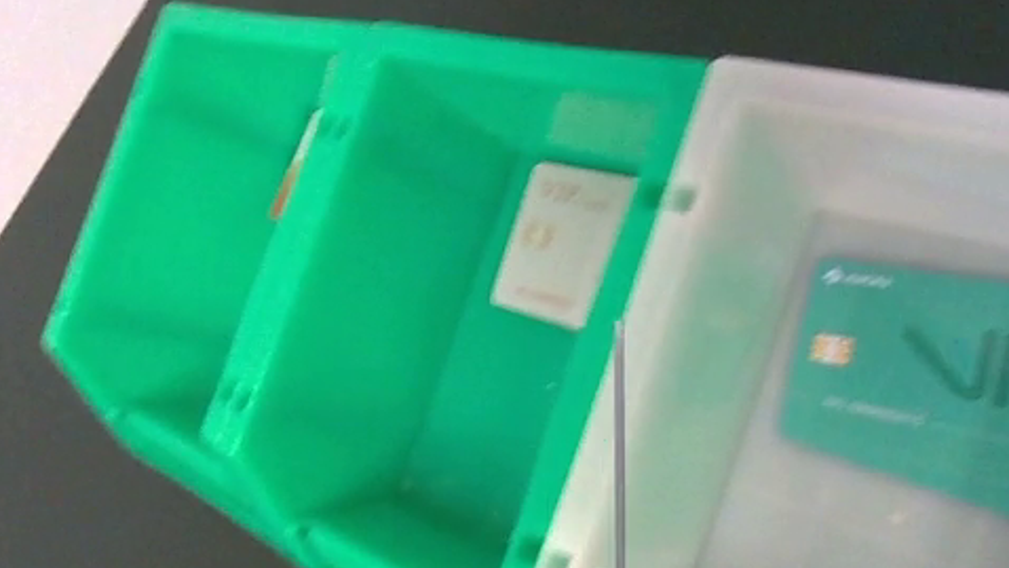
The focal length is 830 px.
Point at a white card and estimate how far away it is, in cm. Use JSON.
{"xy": [564, 243], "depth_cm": 29.6}
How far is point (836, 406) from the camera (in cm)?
23.8
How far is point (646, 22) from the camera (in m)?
0.302
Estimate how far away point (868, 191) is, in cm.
21.6
